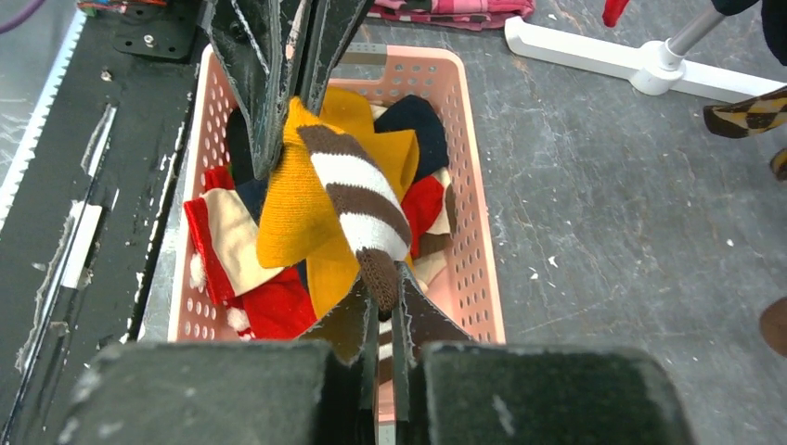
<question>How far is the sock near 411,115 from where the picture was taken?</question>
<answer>36 cm</answer>
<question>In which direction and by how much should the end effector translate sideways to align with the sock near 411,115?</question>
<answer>right: 2 cm</answer>
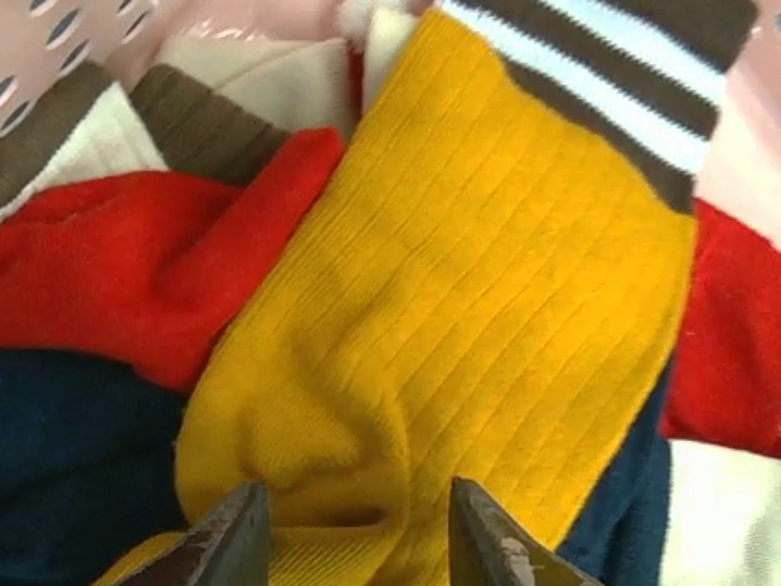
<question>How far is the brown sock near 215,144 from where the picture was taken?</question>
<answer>16 cm</answer>
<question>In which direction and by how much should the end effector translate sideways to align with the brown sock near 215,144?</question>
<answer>left: 3 cm</answer>
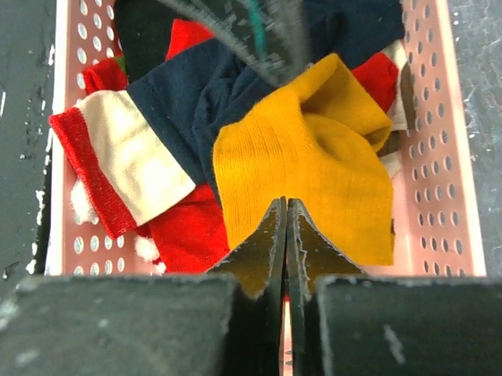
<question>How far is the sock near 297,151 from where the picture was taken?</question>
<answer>18 cm</answer>
